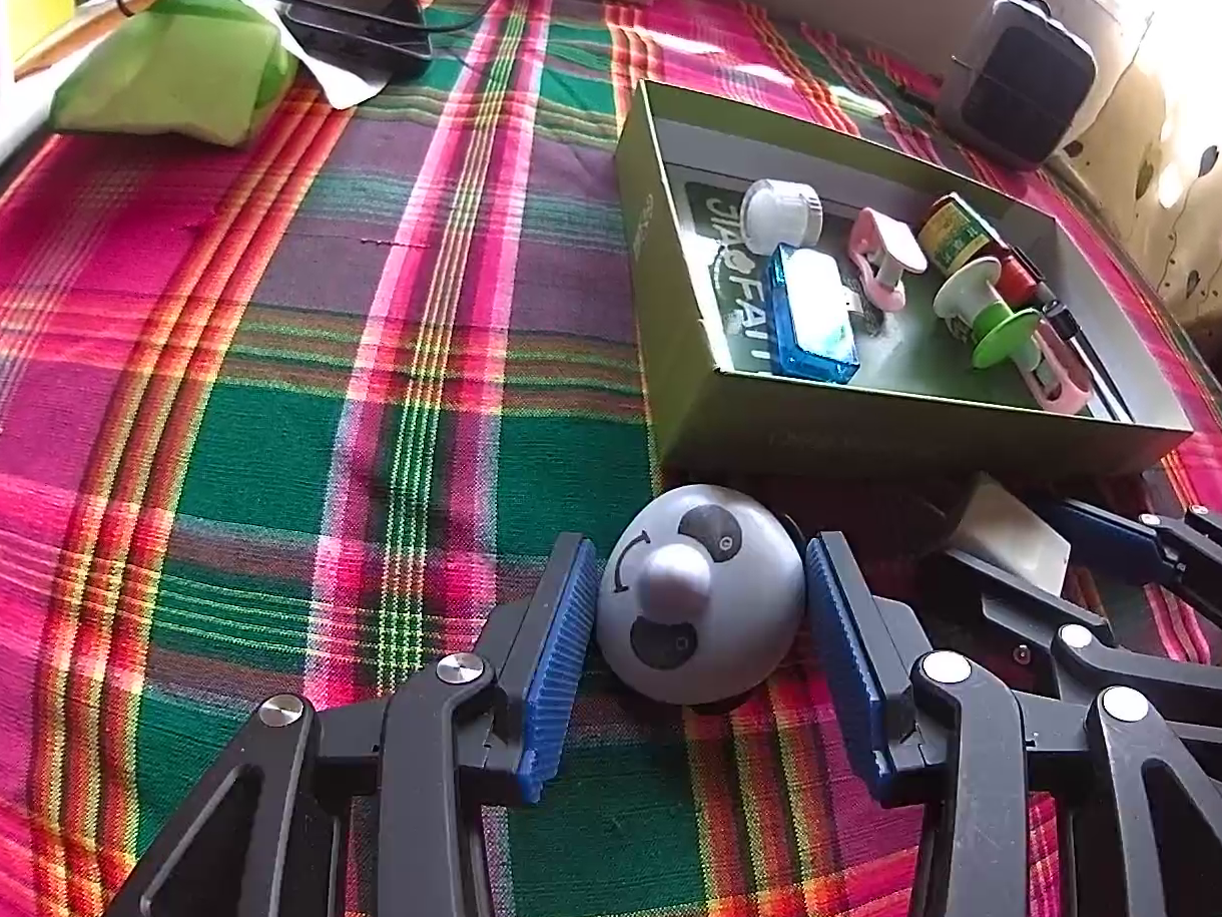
Which way does the green shallow box seen at (x=918, y=412) travel if it's shoved outward, away from the photo's middle, right or left?
right
Does a leftward nudge carry the green shallow box seen at (x=918, y=412) away from the centre or toward the centre of the image?
toward the centre
